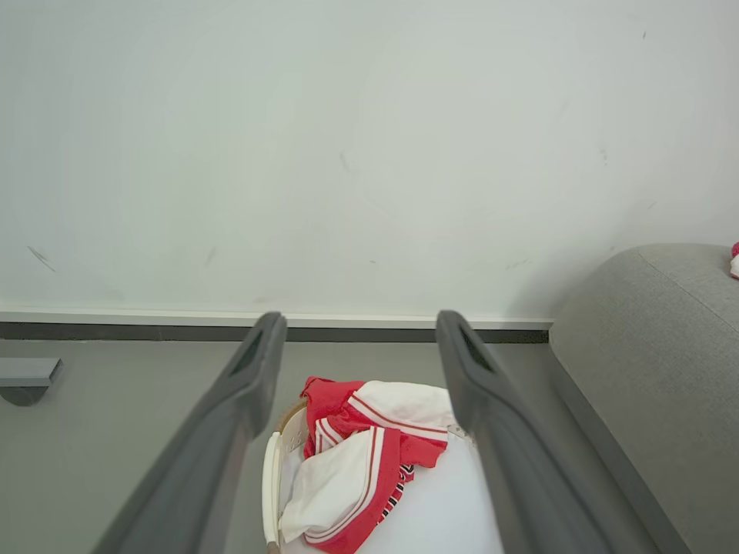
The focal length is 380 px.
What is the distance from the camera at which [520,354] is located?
33.75 inches

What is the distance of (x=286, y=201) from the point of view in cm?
60.5

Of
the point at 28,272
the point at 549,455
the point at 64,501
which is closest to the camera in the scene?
the point at 549,455

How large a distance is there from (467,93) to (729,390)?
0.501 m

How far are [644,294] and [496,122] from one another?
1.103 ft

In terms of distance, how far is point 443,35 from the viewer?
20.25 inches

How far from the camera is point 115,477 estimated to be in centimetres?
48.9

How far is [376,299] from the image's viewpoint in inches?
29.67

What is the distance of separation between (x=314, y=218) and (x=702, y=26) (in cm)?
64.8

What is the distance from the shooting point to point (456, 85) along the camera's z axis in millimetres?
554

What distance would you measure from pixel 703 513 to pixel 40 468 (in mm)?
864

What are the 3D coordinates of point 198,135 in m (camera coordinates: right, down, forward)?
(-0.241, -0.202, 0.528)

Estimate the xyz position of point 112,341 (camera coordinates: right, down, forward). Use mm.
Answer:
(-491, 122, 684)

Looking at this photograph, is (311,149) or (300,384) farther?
(300,384)

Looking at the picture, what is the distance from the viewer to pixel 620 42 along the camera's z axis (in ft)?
1.830

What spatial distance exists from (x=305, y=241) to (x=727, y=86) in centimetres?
73.8

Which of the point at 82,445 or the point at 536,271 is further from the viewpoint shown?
the point at 536,271

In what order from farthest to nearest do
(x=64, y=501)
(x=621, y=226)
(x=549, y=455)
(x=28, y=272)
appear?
1. (x=621, y=226)
2. (x=28, y=272)
3. (x=64, y=501)
4. (x=549, y=455)

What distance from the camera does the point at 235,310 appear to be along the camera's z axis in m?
0.707

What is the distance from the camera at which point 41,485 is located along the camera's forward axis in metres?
0.461

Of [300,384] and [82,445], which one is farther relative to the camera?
[300,384]

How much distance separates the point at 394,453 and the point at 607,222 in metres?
0.608

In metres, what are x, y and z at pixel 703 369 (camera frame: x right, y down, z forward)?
(0.411, 0.114, 0.461)
